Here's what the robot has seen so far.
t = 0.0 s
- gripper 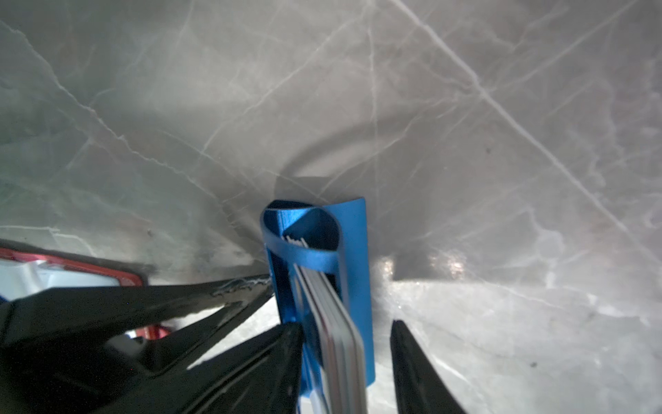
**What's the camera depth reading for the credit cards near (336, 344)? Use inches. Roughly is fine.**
3 inches

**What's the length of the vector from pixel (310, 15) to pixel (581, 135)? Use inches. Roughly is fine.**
4 inches

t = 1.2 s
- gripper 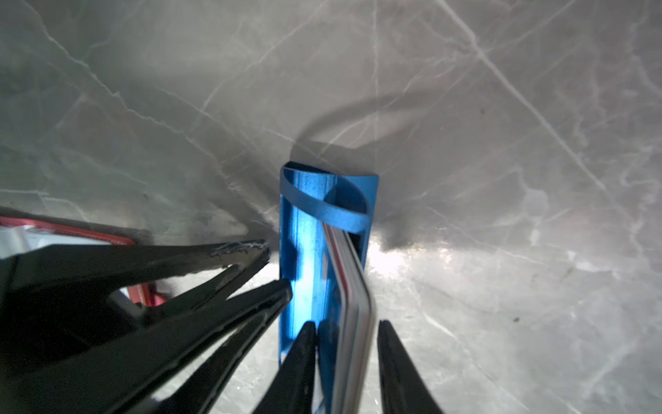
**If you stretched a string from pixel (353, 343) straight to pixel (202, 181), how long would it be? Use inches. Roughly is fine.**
4 inches

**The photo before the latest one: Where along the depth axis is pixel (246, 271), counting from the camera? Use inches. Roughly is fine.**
5 inches

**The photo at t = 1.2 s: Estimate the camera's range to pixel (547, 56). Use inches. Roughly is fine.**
3 inches

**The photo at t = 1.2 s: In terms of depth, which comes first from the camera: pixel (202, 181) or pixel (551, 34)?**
pixel (551, 34)

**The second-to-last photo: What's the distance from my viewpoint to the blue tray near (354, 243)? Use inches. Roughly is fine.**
4 inches

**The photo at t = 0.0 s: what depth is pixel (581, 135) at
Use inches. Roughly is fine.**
3 inches

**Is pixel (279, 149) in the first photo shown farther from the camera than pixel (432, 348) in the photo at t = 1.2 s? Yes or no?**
no

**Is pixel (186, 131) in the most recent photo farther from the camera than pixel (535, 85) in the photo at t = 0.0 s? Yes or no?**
yes

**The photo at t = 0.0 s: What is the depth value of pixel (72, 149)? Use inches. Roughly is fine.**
5 inches

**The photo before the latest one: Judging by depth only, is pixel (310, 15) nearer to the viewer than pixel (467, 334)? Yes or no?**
yes

